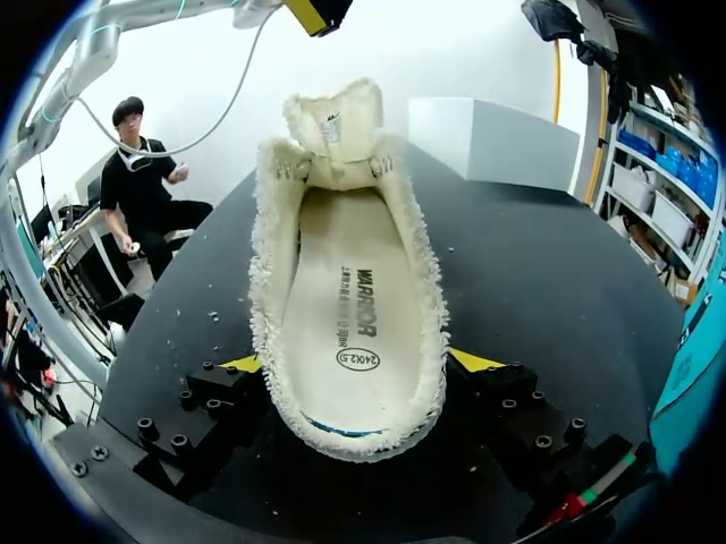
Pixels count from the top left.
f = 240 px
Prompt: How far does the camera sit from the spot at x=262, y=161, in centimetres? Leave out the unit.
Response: 9.8

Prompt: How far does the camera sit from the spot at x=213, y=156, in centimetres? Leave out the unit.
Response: 118.8

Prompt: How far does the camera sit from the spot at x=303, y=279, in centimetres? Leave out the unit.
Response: 12.9

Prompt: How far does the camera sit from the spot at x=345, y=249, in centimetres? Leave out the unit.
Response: 14.7

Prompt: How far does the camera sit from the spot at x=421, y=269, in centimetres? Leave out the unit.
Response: 10.2

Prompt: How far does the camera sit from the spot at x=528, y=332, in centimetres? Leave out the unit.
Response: 12.8

